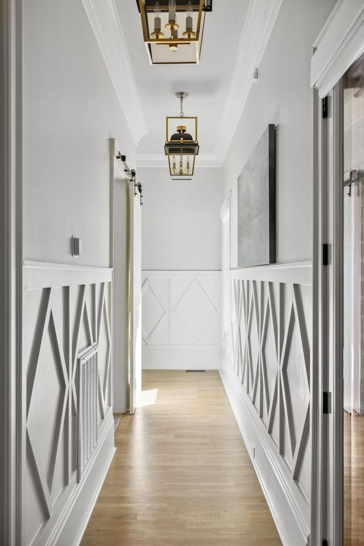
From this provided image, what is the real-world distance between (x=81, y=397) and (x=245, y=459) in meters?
1.47

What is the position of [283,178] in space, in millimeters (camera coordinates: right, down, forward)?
(563, -525, 2320)

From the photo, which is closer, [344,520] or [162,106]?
[344,520]

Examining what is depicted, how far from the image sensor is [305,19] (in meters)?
1.87

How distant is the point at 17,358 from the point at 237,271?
2977mm

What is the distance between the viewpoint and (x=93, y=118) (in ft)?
8.60

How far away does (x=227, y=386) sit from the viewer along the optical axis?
15.8 ft

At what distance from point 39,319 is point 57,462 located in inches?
27.8

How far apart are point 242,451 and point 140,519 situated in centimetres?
114

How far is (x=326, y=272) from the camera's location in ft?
5.35

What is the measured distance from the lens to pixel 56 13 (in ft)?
6.10

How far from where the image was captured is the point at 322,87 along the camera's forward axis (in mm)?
1605

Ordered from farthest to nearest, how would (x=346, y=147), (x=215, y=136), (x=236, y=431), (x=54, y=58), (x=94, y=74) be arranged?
(x=215, y=136) → (x=236, y=431) → (x=94, y=74) → (x=54, y=58) → (x=346, y=147)

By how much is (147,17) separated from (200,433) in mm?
3073

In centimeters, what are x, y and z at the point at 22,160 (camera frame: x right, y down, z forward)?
(-54, -38, 142)

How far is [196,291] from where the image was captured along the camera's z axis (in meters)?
6.11

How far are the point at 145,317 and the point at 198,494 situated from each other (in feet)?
11.9

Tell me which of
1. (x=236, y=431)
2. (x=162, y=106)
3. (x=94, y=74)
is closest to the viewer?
(x=94, y=74)

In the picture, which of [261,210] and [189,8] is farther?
[261,210]

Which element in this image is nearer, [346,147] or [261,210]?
[346,147]

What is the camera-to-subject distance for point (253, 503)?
2473 millimetres

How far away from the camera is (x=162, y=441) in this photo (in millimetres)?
3385

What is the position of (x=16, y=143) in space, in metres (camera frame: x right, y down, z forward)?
(-0.55, -0.43, 1.40)
